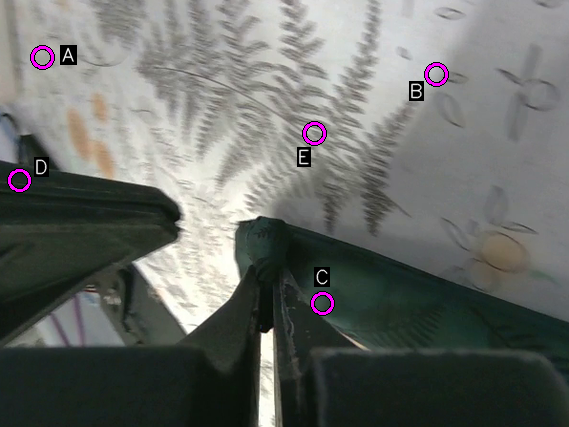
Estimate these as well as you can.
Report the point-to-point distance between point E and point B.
~1.9 inches.
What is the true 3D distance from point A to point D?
~10.6 inches.
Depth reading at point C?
~5.7 inches.
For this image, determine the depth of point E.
~5.8 inches.
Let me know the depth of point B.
~4.4 inches.
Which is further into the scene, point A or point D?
Point A.
